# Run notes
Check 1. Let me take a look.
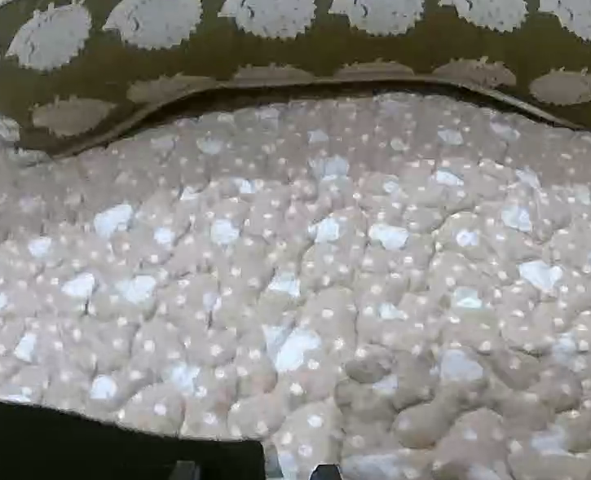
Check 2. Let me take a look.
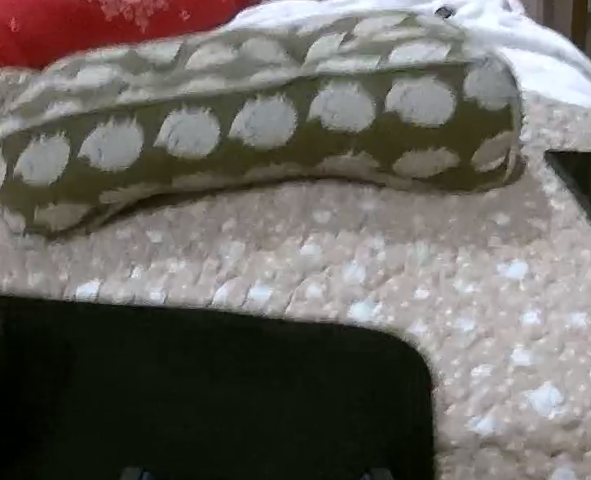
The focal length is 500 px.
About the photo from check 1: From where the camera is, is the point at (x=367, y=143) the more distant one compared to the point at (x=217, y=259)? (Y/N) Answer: Y
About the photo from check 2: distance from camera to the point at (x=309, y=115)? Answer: About 31.6 cm
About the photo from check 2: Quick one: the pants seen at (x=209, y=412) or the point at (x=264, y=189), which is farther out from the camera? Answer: The point at (x=264, y=189)
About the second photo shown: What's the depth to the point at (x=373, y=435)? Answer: About 15.3 cm
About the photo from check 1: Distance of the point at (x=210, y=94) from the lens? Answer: About 28.0 cm
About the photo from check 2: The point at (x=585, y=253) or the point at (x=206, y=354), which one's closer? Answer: The point at (x=206, y=354)
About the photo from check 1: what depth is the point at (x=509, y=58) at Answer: About 22.3 cm
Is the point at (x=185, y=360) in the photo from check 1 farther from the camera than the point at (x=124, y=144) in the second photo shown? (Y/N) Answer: N
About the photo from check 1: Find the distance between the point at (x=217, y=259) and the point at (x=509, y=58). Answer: About 17.3 cm
